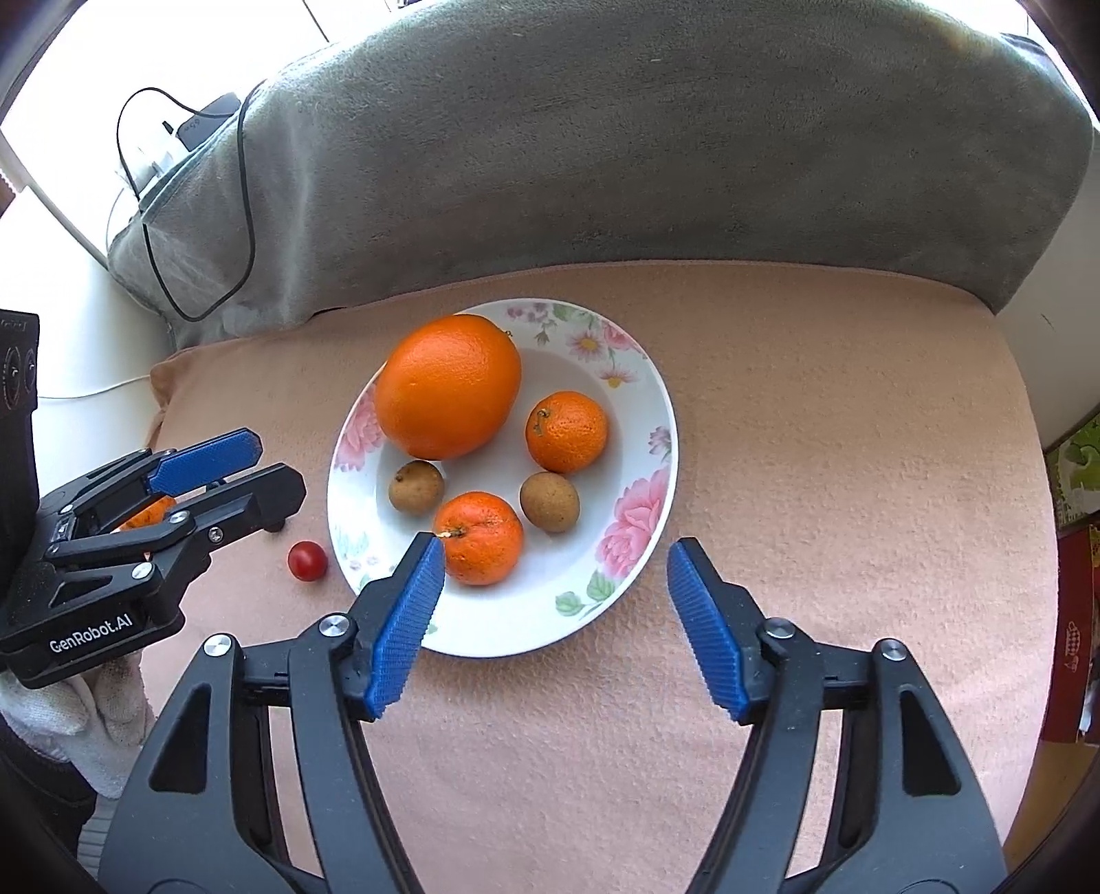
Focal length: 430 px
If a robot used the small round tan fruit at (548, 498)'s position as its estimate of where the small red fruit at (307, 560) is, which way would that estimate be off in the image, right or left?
Right
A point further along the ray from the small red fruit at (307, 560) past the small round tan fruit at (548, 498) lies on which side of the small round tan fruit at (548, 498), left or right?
Right
